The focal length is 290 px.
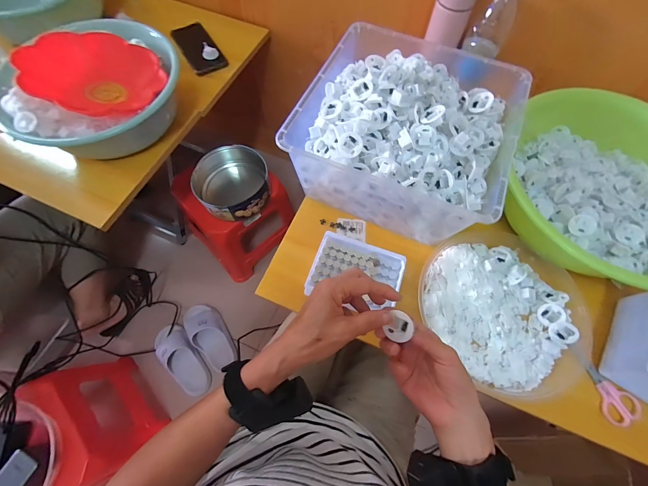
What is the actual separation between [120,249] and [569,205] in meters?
1.180

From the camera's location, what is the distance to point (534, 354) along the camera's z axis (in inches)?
15.95

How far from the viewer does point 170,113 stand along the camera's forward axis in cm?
57.9

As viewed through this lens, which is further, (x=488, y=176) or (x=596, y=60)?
(x=596, y=60)

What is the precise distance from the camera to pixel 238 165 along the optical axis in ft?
2.573

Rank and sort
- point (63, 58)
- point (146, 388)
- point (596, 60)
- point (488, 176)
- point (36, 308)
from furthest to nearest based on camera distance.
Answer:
point (146, 388), point (36, 308), point (596, 60), point (63, 58), point (488, 176)

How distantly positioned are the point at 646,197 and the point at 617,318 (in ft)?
0.674

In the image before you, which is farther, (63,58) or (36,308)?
(36,308)

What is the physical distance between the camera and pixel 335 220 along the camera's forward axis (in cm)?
49.9

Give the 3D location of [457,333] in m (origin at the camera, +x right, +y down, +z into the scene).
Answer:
(0.192, 0.130, 0.414)

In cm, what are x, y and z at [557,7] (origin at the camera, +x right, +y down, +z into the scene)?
(37.6, -37.9, 46.0)

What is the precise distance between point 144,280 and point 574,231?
1153 mm

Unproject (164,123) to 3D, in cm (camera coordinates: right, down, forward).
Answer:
(-32.3, -24.2, 58.0)

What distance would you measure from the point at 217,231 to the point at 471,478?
0.690 m

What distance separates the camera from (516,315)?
43.1 cm

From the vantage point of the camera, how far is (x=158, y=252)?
1.059 m

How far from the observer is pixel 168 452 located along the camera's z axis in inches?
9.76

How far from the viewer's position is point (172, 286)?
99.6 centimetres

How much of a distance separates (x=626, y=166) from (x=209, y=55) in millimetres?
841

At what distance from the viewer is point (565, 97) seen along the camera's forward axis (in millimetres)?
494

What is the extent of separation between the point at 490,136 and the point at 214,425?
19.47 inches

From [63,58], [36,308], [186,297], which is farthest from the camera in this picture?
[186,297]

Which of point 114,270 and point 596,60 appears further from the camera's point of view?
point 114,270
